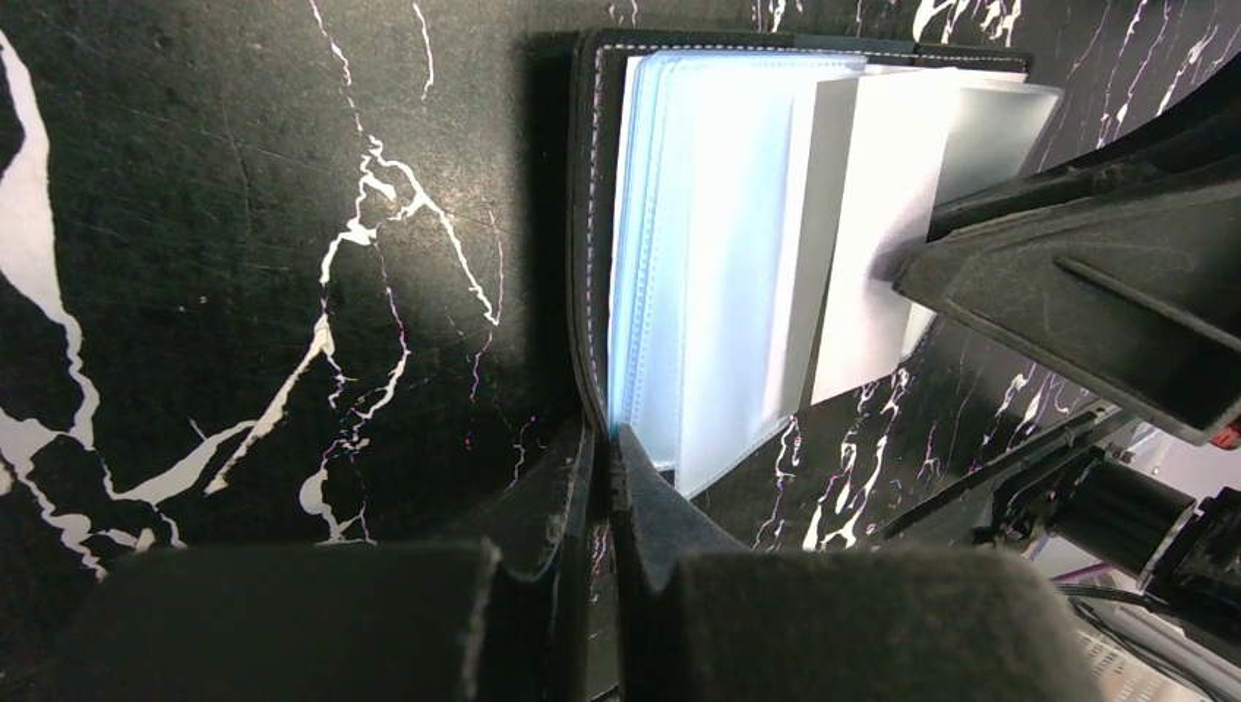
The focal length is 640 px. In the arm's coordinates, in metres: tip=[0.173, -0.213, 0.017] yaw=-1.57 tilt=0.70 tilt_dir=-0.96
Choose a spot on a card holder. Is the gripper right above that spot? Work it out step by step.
Card holder: at (605, 50)
Spot straight below the gripper: (587, 422)
Gap right in the picture ≈ -0.003 m
Gap up in the picture ≈ 0.082 m
Picture right, in the arm's axes = (cos(yaw), sin(yaw)) = (cos(-1.57), sin(-1.57)) = (0.001, -1.000)
Picture up, in the arm's axes = (-sin(yaw), cos(yaw)) = (1.000, 0.001)
Move = gap right * picture right + gap up * picture up = -0.003 * (0.001, -1.000) + 0.082 * (1.000, 0.001) = (0.082, 0.003) m
Goal = tip + move = (0.173, -0.213) + (0.082, 0.003) = (0.255, -0.210) m
Length of the move = sqrt(0.082^2 + 0.003^2) = 0.082 m
Lined up (within 0.02 m)? 0.082 >= 0.02, so no
